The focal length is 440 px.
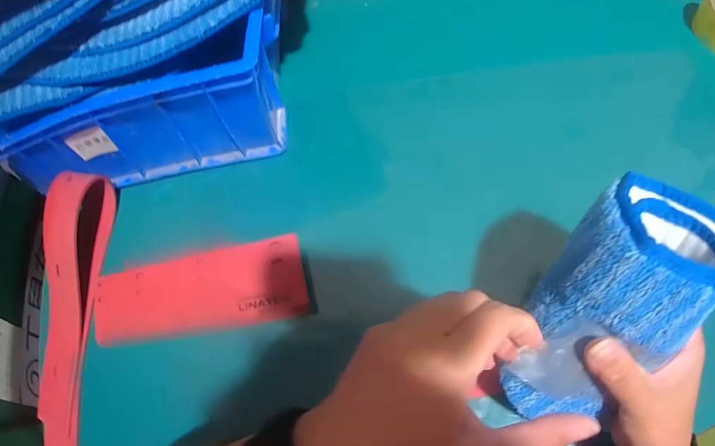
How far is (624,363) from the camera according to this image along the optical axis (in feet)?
0.597

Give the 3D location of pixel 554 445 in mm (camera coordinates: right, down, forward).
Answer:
(74, 95, 149)

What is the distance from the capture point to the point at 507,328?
185 mm

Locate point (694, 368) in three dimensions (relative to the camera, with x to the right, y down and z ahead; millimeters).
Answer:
(187, 95, 187)

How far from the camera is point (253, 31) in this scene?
32.5 cm

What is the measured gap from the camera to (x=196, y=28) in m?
0.351

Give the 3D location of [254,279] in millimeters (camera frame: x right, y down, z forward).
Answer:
(-88, 48, 357)

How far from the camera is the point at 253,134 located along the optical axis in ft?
1.311

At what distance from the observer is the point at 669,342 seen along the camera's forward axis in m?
0.170

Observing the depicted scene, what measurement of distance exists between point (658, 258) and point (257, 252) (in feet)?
0.987

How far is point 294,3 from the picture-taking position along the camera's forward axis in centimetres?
50.8

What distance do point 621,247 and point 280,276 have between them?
262 millimetres

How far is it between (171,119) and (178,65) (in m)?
0.095

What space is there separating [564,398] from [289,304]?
0.214 metres

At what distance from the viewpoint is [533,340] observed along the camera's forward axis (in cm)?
20.0

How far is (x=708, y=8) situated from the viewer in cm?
38.5

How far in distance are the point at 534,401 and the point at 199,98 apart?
1.098 feet
